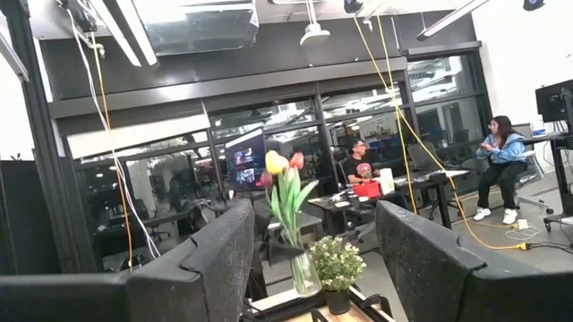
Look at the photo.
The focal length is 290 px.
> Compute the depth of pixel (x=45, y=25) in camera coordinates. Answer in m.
2.72 meters
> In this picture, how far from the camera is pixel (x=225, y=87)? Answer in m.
3.42 meters
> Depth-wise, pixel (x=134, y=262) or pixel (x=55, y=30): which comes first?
Pixel (x=55, y=30)
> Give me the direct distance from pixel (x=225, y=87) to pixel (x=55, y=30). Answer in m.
1.70 meters
